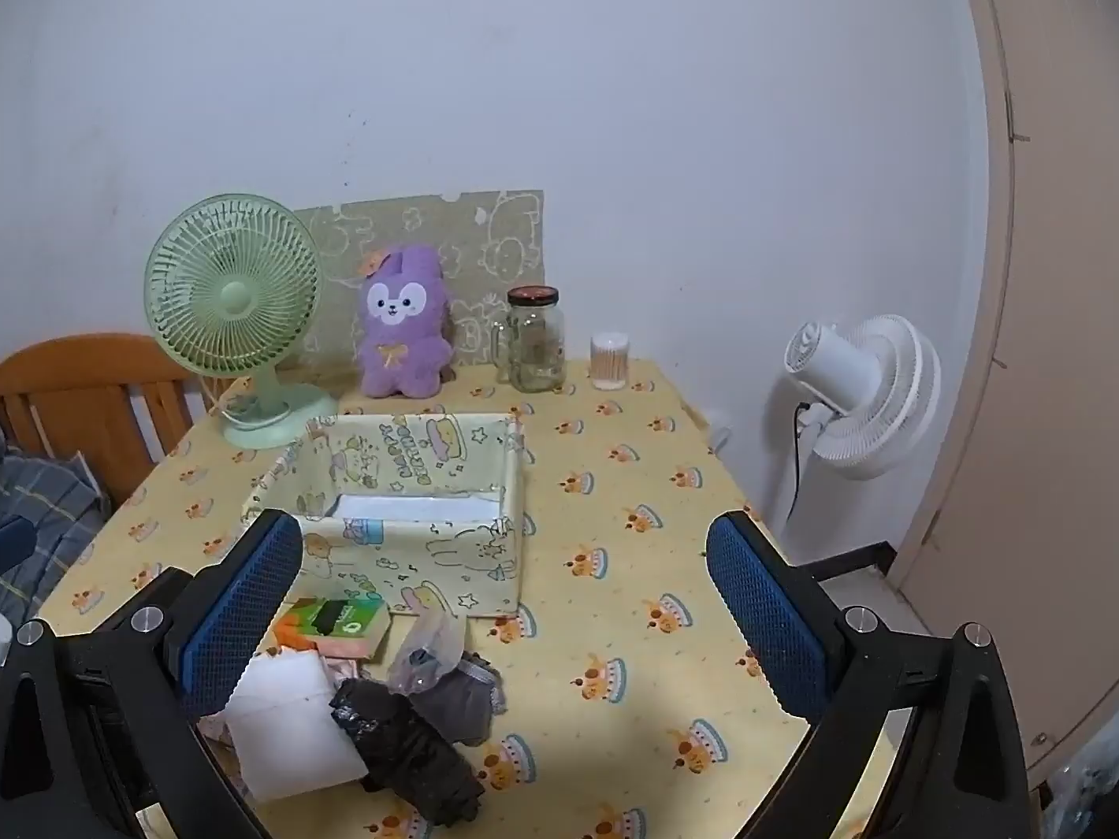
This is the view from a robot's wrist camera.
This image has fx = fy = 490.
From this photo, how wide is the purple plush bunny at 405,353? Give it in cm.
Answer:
11.7 centimetres
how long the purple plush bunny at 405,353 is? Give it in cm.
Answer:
22.8 centimetres
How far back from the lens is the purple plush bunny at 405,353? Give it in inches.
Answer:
26.4 inches
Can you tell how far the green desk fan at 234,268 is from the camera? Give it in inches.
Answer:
18.0 inches
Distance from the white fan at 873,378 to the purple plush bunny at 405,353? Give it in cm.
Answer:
72.9 centimetres
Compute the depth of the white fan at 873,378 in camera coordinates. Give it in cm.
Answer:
61.1 centimetres
